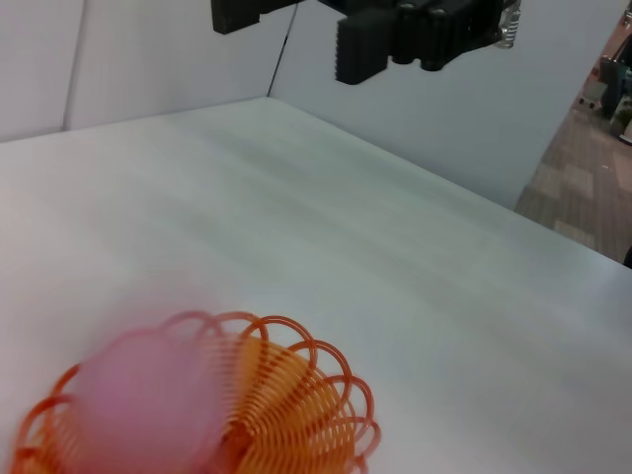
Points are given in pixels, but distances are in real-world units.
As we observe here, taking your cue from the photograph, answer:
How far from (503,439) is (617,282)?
377 millimetres

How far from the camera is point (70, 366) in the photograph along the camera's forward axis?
302 millimetres

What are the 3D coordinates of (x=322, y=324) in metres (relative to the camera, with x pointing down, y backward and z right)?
(0.057, -0.406, 0.009)

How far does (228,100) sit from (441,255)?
0.357 meters

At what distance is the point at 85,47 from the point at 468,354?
395 mm

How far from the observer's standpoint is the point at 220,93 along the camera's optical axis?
743 mm

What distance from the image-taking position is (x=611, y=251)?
215.2 cm

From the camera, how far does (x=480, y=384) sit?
40.7 cm

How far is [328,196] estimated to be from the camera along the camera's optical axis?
60.8 cm

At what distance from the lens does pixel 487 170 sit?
793 millimetres

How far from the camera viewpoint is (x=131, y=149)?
0.547 metres

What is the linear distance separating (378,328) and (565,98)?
46.2cm

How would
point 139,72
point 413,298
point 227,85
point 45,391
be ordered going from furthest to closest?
point 227,85
point 139,72
point 413,298
point 45,391

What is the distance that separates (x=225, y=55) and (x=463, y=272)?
1.238 feet

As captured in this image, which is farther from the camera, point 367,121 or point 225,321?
point 367,121

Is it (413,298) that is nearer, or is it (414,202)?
(413,298)

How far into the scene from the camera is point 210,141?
24.90 inches

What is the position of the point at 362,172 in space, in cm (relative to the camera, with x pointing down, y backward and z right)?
(-8.0, -70.8, 6.3)

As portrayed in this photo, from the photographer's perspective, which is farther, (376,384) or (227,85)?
(227,85)

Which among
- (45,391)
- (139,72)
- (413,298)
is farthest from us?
(139,72)

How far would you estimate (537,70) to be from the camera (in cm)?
73.0

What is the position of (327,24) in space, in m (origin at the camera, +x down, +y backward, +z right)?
(-0.290, -0.812, 0.024)

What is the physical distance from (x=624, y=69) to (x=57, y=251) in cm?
406.7
